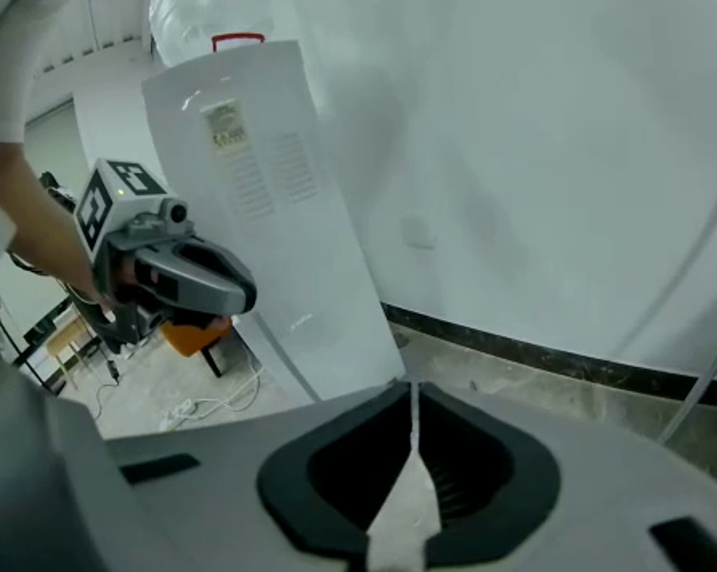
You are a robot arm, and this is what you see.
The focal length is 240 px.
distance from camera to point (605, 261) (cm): 28.1
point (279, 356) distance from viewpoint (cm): 51.6
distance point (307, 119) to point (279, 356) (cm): 47.2
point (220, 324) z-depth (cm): 23.1
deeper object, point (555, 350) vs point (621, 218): point (555, 350)
